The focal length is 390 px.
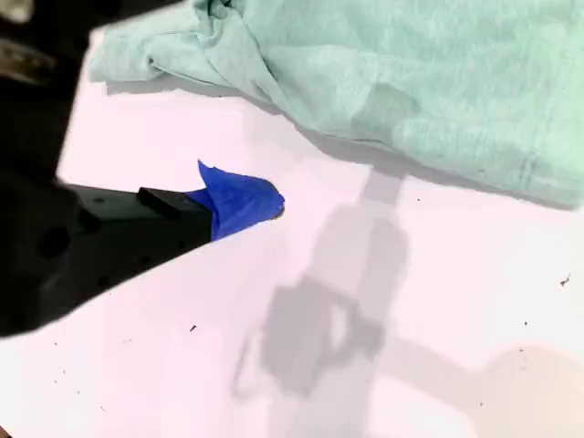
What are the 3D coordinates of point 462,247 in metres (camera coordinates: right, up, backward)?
(0.055, -0.015, -0.146)

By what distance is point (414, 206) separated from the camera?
15.7 cm

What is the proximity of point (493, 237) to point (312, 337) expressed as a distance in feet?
0.286

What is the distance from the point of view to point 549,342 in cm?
12.6

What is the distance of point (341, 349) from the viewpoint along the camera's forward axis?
6.44 inches

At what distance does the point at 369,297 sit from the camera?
16.1 cm

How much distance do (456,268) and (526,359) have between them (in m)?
0.037

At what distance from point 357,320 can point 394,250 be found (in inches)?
1.41

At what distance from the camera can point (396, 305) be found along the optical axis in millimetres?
155

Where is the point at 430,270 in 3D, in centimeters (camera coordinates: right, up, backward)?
(4.5, -2.5, -15.0)

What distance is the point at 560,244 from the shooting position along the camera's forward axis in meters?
0.130

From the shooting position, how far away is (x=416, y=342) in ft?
0.485

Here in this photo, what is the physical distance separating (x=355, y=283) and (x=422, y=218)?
0.041m

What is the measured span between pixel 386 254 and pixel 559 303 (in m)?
0.060

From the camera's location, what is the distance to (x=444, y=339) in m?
0.143

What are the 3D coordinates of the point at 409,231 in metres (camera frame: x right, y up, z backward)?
(0.039, -0.009, -0.157)

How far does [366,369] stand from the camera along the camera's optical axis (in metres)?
0.156

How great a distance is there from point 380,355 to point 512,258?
0.207ft
